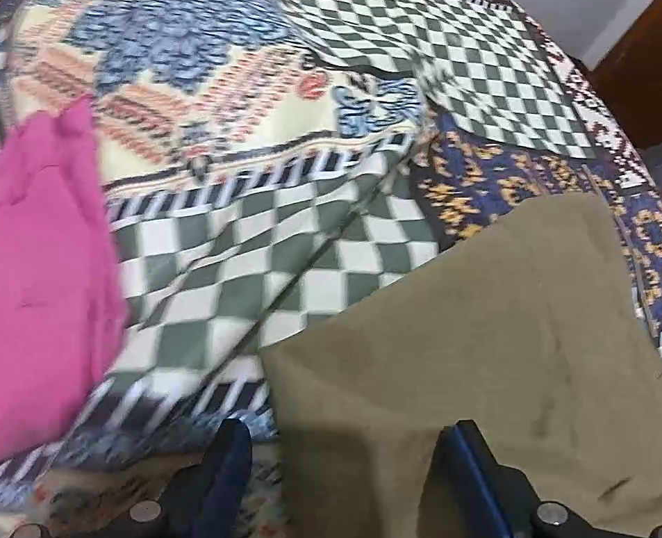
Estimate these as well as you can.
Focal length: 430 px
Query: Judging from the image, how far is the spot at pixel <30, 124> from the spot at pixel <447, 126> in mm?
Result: 226 mm
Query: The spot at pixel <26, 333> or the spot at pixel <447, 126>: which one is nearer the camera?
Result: the spot at pixel <26, 333>
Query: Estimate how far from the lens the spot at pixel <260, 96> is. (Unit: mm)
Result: 181 mm
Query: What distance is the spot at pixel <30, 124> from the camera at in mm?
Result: 158 mm
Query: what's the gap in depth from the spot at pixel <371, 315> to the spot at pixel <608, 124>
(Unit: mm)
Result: 173 mm
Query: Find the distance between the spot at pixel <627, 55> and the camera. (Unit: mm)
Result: 1574 mm
